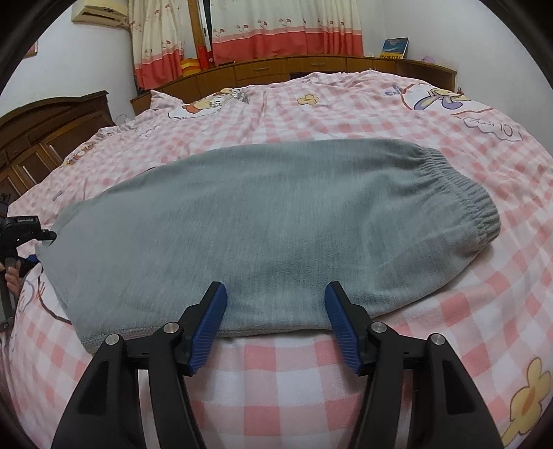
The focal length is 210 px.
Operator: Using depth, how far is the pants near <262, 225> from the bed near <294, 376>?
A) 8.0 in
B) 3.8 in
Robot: B)
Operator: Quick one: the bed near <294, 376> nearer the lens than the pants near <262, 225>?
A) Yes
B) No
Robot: A)
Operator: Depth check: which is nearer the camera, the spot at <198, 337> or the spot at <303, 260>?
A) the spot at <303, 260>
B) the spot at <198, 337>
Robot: B)
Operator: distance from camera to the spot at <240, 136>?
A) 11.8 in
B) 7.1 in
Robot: A)
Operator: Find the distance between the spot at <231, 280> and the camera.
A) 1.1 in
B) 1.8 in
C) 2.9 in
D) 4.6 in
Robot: D)
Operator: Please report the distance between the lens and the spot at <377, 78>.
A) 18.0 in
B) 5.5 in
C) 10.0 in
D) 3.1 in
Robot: A)
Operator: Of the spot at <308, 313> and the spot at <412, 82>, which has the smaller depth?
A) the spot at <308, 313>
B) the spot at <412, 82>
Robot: A)
